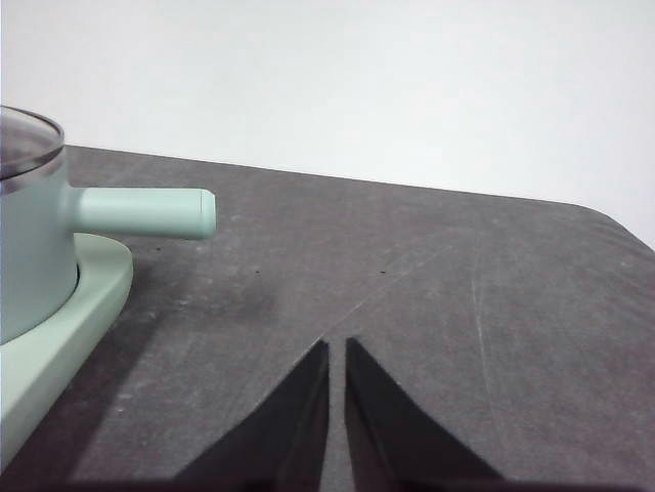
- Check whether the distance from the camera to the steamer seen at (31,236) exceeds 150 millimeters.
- Yes.
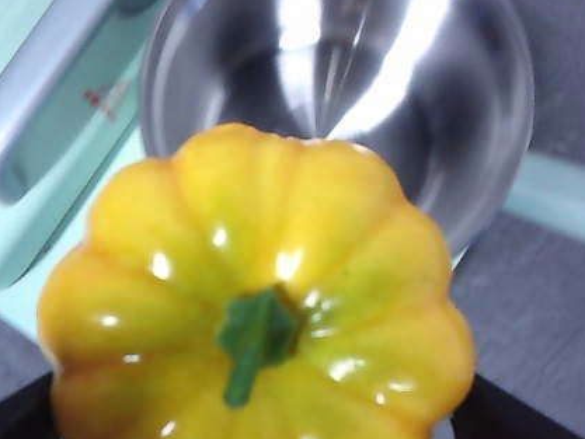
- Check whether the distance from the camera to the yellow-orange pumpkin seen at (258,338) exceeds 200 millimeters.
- No.
